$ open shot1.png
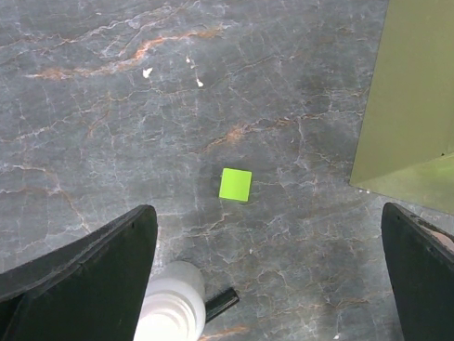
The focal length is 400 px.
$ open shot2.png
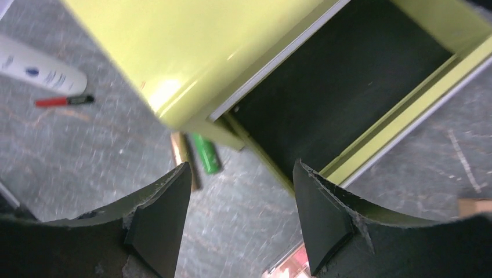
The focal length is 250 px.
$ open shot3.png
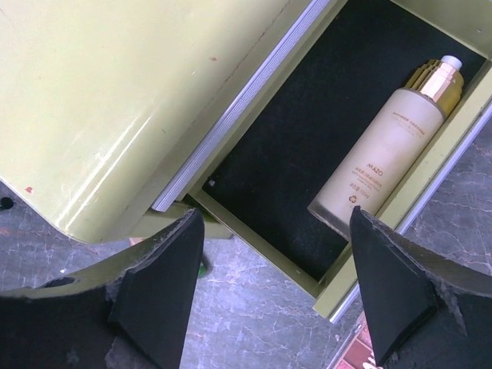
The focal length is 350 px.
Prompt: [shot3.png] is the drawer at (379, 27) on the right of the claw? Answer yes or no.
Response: yes

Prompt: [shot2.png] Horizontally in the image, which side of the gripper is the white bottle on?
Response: left

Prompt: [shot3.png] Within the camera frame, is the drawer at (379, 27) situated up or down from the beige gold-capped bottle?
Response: up

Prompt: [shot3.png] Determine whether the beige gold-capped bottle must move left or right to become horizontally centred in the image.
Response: left

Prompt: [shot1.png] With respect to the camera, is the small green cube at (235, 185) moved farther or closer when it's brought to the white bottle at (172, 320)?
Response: closer

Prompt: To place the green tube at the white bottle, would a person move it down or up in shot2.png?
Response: up

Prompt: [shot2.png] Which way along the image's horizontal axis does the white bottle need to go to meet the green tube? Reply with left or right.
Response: right

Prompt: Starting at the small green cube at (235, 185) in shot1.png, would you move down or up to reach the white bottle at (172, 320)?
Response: down

